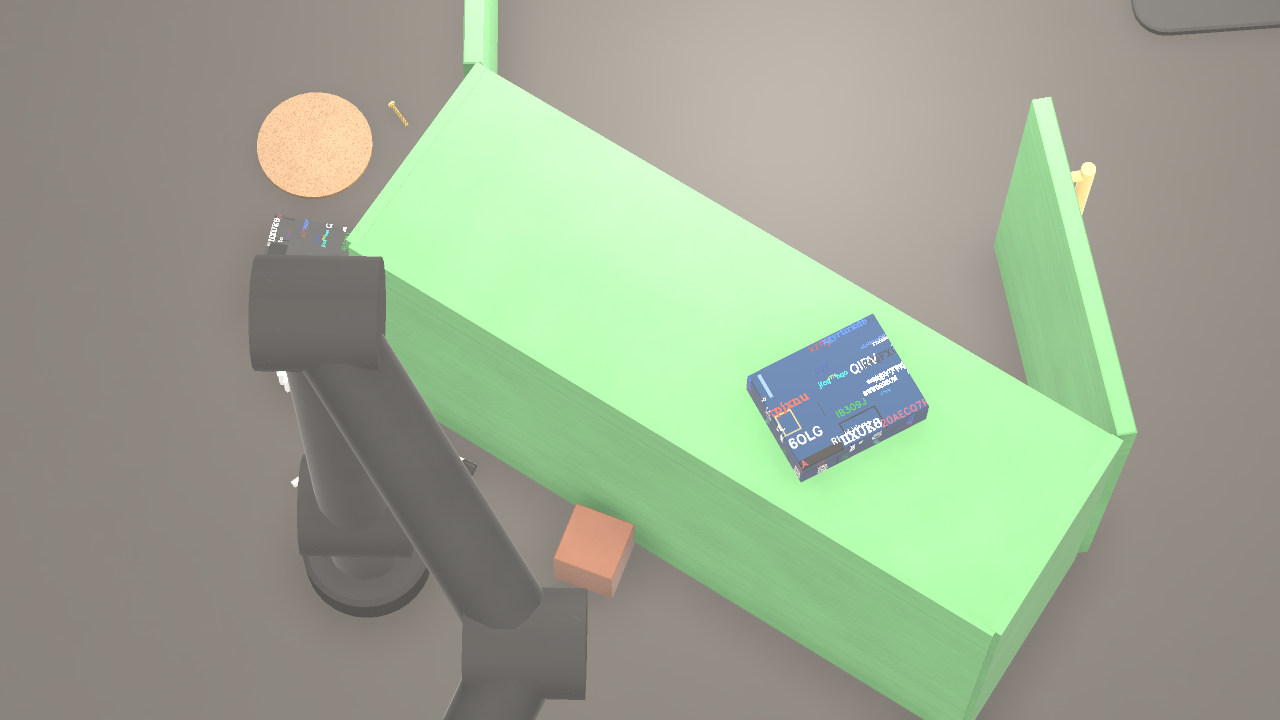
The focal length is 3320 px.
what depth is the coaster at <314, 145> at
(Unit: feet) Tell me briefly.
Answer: It's roughly 9 feet from the lens.
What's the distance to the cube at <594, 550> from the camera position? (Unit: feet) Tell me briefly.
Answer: 8 feet or so.
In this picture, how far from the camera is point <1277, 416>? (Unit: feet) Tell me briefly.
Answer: Roughly 8 feet from the viewpoint.
